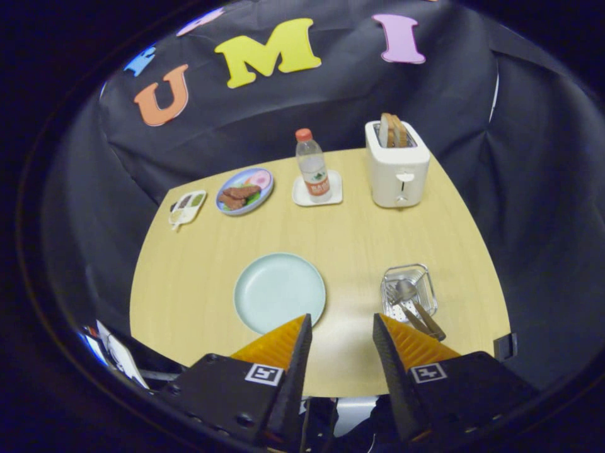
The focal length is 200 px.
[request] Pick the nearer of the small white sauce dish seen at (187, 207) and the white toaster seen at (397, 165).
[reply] the white toaster
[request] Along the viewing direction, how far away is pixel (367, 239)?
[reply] About 44.7 cm from the camera.
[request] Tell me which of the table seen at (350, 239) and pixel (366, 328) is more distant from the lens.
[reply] The table seen at (350, 239) is farther.
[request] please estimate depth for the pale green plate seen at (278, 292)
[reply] The depth is 42.0 cm.
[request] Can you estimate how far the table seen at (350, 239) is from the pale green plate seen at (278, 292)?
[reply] ~21.4 cm
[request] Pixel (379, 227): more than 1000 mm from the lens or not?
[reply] No.
